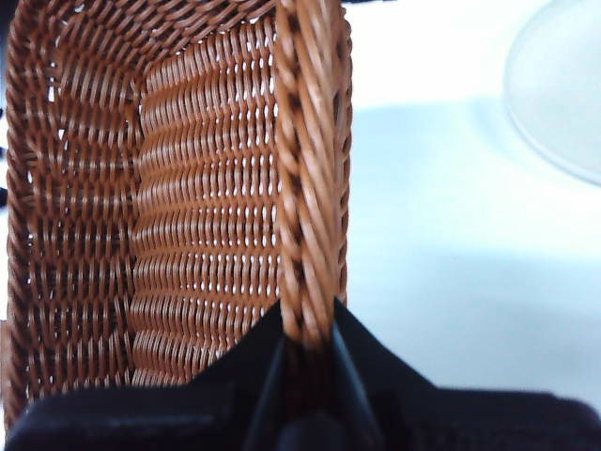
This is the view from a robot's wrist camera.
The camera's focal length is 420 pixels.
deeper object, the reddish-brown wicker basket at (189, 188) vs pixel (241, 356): the reddish-brown wicker basket at (189, 188)
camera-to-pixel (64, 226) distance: 23 cm
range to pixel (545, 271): 30 cm
